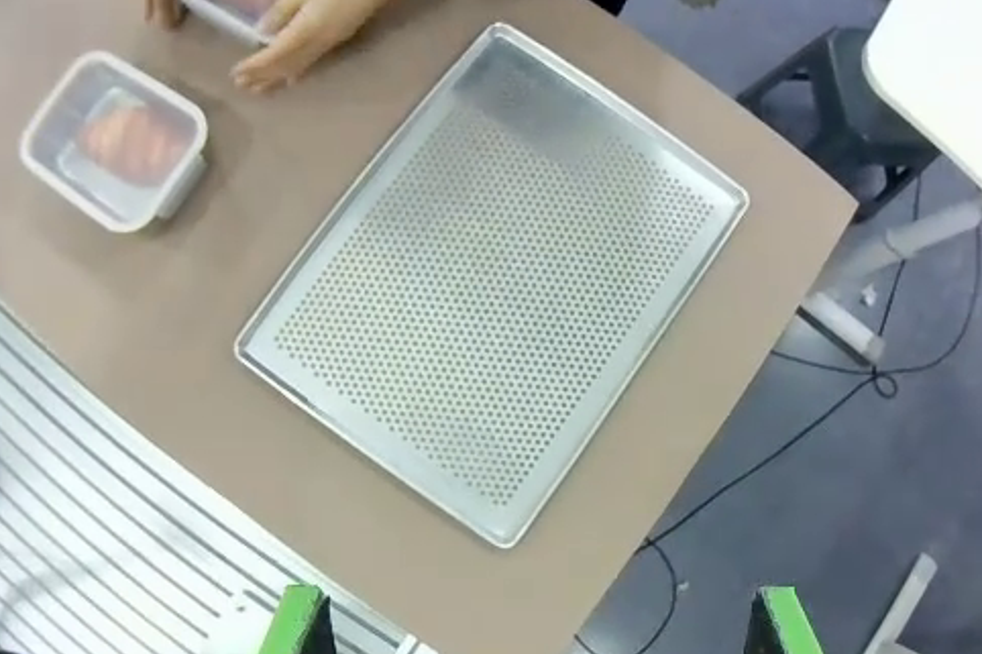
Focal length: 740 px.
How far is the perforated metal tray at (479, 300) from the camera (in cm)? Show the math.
True size ≈ 30.9 cm
Edges: (357, 180), (631, 375)
Size in pixels = sqrt((631 - 357)^2 + (375 - 180)^2) = 336 px
Distance = focal length * true size / size in pixels = 740 * 30.9 / 336 = 68.1 cm
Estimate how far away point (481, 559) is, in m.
0.64
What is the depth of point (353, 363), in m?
0.64
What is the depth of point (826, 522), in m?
1.59
